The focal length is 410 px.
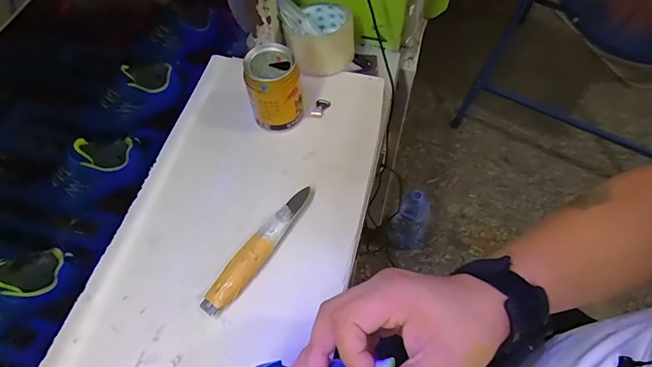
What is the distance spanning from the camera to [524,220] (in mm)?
1240

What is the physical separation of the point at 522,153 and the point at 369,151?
1038 millimetres

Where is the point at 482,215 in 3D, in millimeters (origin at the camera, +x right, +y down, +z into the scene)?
(479, 98, 1262)

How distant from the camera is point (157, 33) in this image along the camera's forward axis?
0.651 metres

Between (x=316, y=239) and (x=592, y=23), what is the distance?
1037 millimetres

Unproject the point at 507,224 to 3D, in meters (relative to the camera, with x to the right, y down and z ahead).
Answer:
(0.550, 0.124, 1.246)

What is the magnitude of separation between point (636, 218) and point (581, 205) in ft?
0.128

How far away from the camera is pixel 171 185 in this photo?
1.580 feet

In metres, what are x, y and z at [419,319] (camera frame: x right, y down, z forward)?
(0.058, 0.084, 0.255)

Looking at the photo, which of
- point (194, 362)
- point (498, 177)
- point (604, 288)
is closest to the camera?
point (604, 288)

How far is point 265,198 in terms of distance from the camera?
1.564 ft

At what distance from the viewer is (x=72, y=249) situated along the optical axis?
533mm

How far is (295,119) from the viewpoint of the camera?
1.676 feet

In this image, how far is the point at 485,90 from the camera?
132.1 centimetres

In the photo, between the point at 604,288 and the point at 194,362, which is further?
the point at 194,362

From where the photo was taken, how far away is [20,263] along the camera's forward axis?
0.440 meters

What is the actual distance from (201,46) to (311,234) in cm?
40.2

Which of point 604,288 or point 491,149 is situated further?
point 491,149

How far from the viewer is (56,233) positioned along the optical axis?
54.4 centimetres

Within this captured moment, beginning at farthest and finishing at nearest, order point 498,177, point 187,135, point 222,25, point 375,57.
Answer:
1. point 498,177
2. point 222,25
3. point 375,57
4. point 187,135

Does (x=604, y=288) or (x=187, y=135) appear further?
(x=187, y=135)

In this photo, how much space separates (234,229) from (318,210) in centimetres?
9.6

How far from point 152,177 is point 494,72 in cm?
143.5
